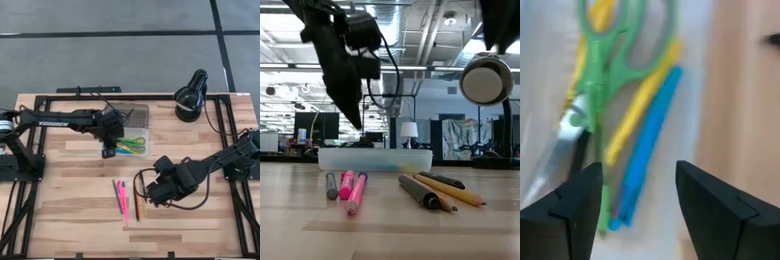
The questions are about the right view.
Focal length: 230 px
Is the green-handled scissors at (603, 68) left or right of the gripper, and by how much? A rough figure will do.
21 millimetres left
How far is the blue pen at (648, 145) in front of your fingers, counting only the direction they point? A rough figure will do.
68 millimetres
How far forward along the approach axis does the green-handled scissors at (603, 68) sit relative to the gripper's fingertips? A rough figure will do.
79 millimetres
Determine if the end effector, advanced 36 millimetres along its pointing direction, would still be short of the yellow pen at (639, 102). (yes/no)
Yes
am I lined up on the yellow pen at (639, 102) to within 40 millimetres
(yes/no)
Yes
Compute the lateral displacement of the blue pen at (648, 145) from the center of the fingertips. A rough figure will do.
12 millimetres right
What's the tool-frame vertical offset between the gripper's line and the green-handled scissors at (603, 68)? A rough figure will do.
41 millimetres up
